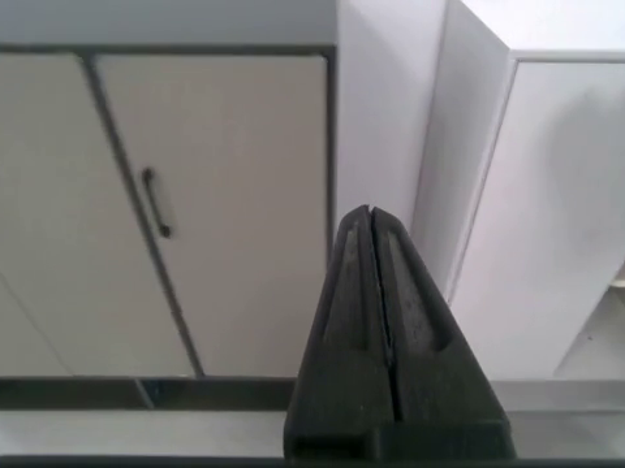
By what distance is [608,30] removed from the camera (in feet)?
1.48

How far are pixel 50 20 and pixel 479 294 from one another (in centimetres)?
65.7

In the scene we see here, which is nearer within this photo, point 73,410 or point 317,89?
point 317,89

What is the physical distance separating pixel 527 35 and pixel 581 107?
9.4cm

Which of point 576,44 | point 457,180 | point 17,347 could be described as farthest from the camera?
point 17,347

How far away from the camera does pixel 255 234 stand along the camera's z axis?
575 millimetres

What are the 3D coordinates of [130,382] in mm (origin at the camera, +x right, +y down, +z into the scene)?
(-365, 300, 875)

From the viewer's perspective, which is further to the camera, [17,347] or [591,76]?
[17,347]

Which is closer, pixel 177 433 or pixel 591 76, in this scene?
pixel 591 76

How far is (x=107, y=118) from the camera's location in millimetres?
479

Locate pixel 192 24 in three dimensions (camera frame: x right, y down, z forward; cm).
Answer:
(-13.0, -22.7, 47.3)

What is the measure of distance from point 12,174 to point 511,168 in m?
0.59

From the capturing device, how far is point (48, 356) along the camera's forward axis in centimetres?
80.0

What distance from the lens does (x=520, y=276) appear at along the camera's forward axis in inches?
24.25

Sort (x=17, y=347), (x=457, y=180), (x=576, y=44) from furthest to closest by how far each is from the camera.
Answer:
(x=17, y=347)
(x=457, y=180)
(x=576, y=44)

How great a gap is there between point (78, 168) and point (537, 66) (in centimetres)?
51.7

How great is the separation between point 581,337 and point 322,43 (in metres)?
0.81

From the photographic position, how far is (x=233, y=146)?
0.49 meters

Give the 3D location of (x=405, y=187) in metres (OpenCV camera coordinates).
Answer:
(0.181, -0.090, 0.832)

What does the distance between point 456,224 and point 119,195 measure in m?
0.44

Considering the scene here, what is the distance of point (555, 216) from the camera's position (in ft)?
1.77

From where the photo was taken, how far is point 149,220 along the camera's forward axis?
0.57 metres

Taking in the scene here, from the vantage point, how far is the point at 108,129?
0.49 metres
